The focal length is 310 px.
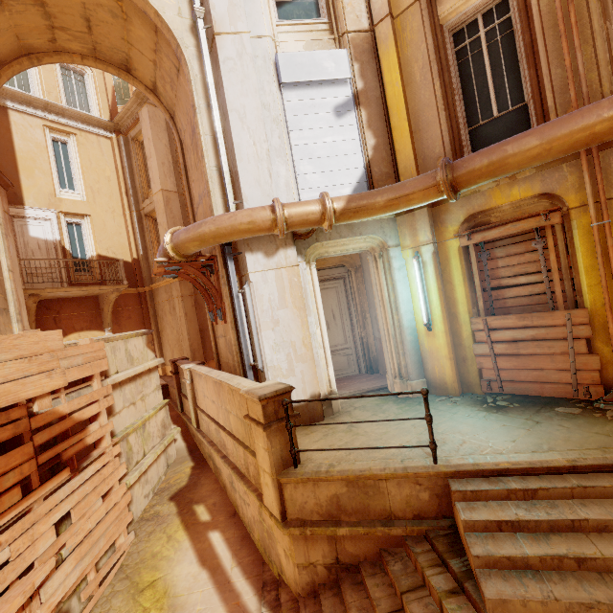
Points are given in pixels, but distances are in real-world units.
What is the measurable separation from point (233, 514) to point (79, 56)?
11388 mm

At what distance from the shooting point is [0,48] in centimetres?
652

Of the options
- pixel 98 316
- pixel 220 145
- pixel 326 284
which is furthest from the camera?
pixel 98 316

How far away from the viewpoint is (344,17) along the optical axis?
6.53 metres

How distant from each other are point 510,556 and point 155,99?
11347 mm

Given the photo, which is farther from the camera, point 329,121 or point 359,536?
point 329,121

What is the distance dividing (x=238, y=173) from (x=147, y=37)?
13.3 ft

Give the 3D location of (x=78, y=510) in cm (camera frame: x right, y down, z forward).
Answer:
(-368, 330, 494)

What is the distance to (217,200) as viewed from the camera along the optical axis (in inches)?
250

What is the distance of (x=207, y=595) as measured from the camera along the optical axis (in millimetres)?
5066

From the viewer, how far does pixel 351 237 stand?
255 inches

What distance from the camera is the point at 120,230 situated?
1536cm

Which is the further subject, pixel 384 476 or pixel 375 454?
pixel 375 454

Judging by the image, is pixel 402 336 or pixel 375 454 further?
pixel 402 336

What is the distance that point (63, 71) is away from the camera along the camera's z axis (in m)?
14.6

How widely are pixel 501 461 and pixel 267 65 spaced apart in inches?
315

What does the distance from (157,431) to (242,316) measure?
15.8 feet

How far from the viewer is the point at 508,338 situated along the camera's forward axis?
18.5ft

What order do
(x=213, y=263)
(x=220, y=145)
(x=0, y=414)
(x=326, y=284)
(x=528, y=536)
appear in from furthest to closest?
(x=326, y=284)
(x=213, y=263)
(x=220, y=145)
(x=0, y=414)
(x=528, y=536)

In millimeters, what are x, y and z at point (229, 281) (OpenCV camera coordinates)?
(-1588, -523, 6312)

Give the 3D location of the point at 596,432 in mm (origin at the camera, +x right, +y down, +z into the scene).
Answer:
(3888, 1690, 4113)

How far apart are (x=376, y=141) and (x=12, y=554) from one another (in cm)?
887

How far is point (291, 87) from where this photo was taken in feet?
20.9
